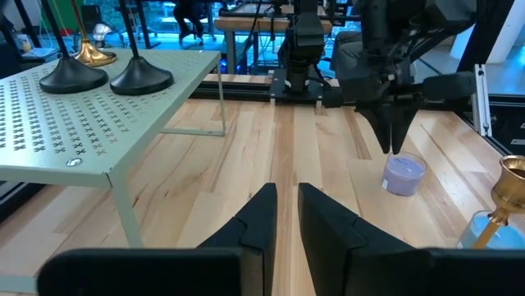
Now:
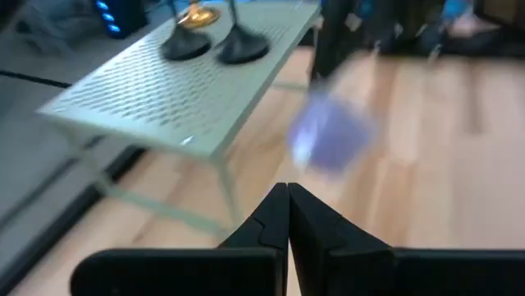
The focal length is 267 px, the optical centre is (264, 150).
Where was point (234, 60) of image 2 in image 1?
[133, 89]
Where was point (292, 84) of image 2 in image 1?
[198, 129]
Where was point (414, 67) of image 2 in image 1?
[305, 112]
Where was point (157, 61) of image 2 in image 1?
[36, 94]
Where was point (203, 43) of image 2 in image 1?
[96, 76]
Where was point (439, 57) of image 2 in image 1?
[323, 104]
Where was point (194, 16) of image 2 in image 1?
[86, 55]
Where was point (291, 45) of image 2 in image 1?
[194, 80]
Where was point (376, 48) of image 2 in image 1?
[271, 98]
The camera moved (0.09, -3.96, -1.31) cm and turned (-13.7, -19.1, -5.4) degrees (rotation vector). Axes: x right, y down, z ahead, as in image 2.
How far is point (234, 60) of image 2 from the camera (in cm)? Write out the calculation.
Same point in image 1: (133, 89)
Lens distortion: small
Without the rotation = (133, 89) rotated by (13.7, 19.1, 5.4) degrees = (234, 18)
Parallax in y = 18 − 60 = -42 px
Pixels from centre = 18 − 150 = -132 px
Depth = (focal length × move down − pixels from centre × move ahead) / parallax = (267 × (-3.96) − (-132) × (-1.31)) / (-42) = (-1057.32 − 172.92) / (-42) = -1230.24 / (-42) = 29.3 cm
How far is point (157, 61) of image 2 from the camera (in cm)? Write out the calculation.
Same point in image 1: (36, 94)
Lens distortion: small
Without the rotation = (36, 94) rotated by (13.7, 19.1, 5.4) degrees = (156, 25)
Parallax in y = 25 − 61 = -36 px
Pixels from centre = 25 − 150 = -125 px
Depth = (focal length × move down − pixels from centre × move ahead) / parallax = (267 × (-3.96) − (-125) × (-1.31)) / (-36) = (-1057.32 − 163.75) / (-36) = -1221.07 / (-36) = 33.9 cm
